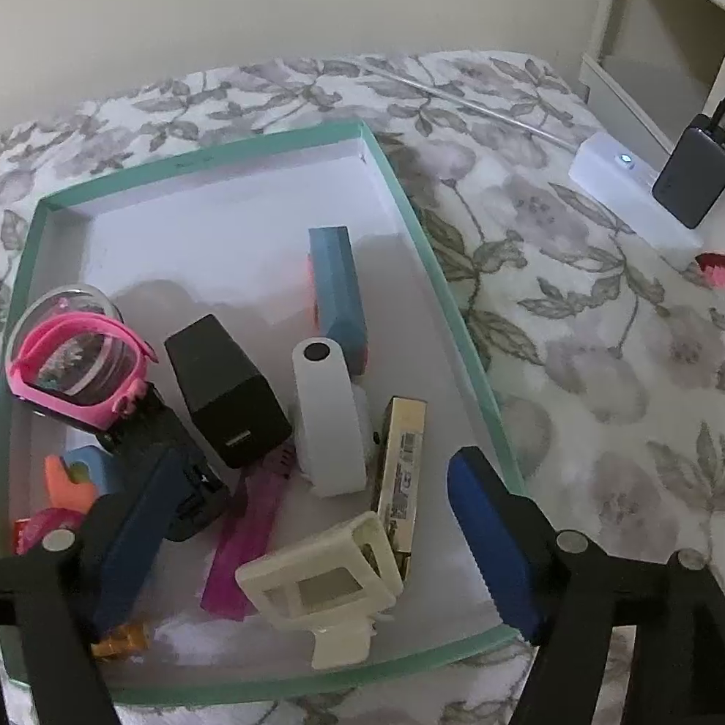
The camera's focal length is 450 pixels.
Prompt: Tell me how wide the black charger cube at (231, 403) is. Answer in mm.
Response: 29 mm.

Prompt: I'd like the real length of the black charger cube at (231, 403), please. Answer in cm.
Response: 6.2 cm.

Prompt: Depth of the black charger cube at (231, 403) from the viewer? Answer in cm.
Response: 15.9 cm.

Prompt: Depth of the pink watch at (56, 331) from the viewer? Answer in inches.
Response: 7.0 in.

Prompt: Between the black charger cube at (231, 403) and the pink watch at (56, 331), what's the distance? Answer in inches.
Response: 3.5 in.

